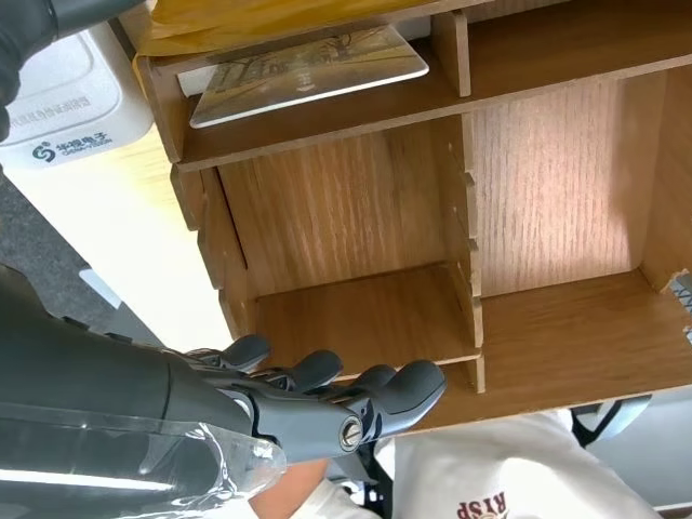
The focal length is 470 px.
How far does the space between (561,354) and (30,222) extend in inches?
53.20

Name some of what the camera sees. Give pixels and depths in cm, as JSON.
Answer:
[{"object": "picture-printed card", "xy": [309, 67], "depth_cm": 11.8}, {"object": "white card reader", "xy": [61, 103], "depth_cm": 18.3}]

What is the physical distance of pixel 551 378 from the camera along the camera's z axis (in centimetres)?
21.5

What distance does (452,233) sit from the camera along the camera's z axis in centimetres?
20.3

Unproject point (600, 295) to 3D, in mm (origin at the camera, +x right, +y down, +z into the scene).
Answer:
(125, 18, 239)

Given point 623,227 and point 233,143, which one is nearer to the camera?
point 233,143

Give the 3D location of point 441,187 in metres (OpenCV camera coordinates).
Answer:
(0.041, -0.031, 0.207)

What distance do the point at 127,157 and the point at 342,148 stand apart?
12.2cm

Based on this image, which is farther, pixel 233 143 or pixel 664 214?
pixel 664 214

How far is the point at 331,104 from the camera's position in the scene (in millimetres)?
162

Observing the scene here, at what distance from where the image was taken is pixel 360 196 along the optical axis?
8.40 inches

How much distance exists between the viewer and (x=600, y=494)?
687 millimetres

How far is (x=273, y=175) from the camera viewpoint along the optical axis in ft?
0.670

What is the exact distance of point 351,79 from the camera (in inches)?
4.08

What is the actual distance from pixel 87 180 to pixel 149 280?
0.093 metres

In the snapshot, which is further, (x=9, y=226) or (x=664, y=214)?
(x=9, y=226)

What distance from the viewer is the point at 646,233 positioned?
236 millimetres

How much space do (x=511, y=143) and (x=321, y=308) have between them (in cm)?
11.3
